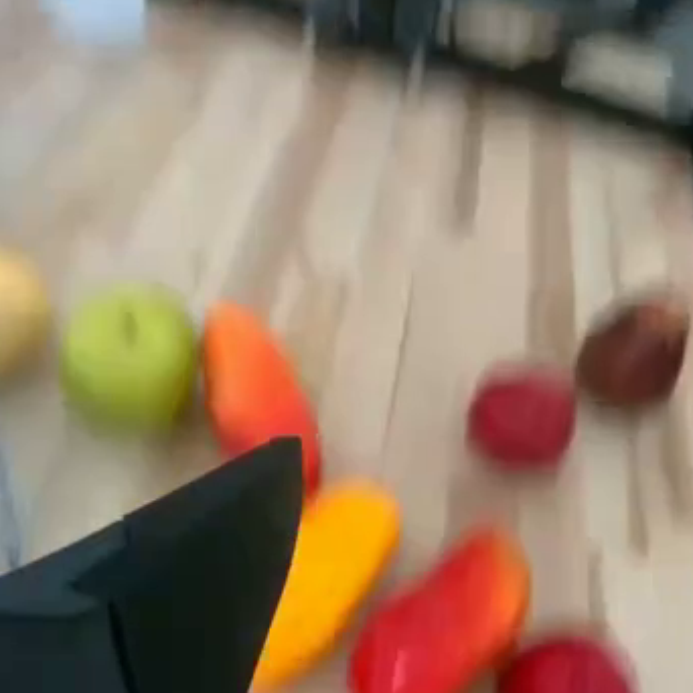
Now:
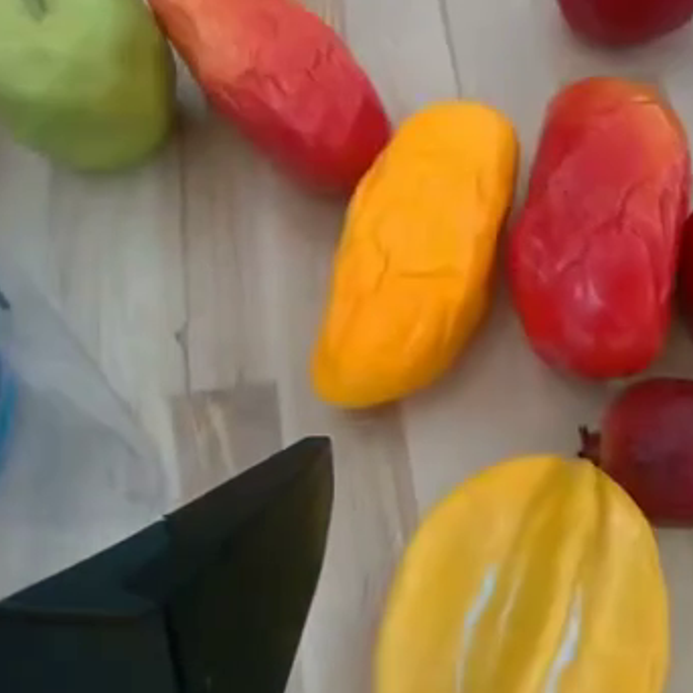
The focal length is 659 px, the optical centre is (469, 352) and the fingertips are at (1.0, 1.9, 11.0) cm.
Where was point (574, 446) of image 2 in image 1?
out of view
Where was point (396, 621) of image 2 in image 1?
out of view
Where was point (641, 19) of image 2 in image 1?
[518, 455]
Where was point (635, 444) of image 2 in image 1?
out of view
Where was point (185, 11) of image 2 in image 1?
[222, 366]
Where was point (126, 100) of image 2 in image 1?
[155, 407]
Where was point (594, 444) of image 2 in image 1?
out of view
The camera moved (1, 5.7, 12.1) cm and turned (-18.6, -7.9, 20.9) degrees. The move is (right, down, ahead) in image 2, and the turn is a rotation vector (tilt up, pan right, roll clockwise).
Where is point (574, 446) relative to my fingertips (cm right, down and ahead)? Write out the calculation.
Same point in image 1: out of view, so can't triangulate
Estimated depth: about 23.7 cm
Right of the camera = (x - centre x) * depth / focal length = (574 - 469) * 23.7 / 659 = 3.8 cm
Down from the camera = (y - centre y) * depth / focal length = (446 - 352) * 23.7 / 659 = 3.4 cm
Offset = (right, down, depth) - fingertips = (3.8, 3.4, 23.7) - (1.0, 1.9, 11.0) = (2.8, 1.5, 12.7) cm
Between the fingers? no
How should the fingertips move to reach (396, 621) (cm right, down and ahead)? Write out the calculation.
Same point in image 1: out of view, so can't triangulate
Estimated depth: about 17.6 cm
Right of the camera = (x - centre x) * depth / focal length = (396 - 469) * 17.6 / 659 = -1.9 cm
Down from the camera = (y - centre y) * depth / focal length = (621 - 352) * 17.6 / 659 = 7.2 cm
Offset = (right, down, depth) - fingertips = (-1.9, 7.2, 17.6) - (1.0, 1.9, 11.0) = (-2.9, 5.3, 6.6) cm
Between the fingers? no
